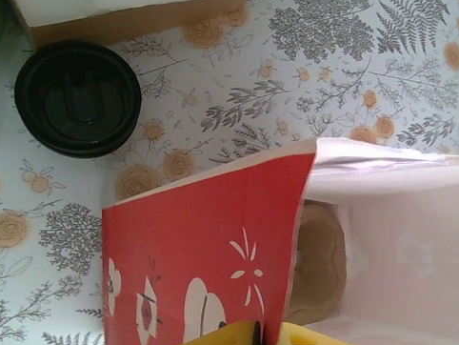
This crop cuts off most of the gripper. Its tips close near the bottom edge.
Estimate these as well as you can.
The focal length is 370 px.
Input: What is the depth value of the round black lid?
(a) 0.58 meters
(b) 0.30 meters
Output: b
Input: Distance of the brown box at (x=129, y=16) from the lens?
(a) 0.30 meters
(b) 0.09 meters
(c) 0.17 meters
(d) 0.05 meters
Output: a
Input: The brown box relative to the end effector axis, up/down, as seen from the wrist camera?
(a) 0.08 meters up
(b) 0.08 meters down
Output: a
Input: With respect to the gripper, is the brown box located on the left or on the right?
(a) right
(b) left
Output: b
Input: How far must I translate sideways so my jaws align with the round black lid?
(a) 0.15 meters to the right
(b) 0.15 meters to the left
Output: b
